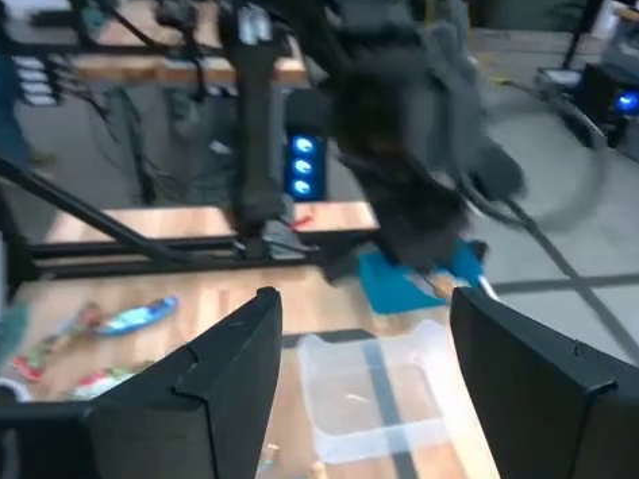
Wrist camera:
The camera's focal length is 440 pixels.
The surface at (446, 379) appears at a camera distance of 61.1 centimetres.
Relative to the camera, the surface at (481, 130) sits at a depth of 27.7 centimetres.
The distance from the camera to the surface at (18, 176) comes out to 59.7 centimetres.
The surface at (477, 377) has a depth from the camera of 9.1 centimetres.
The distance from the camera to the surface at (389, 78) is 27.7 centimetres.
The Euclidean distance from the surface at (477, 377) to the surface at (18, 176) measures 67.7 centimetres.
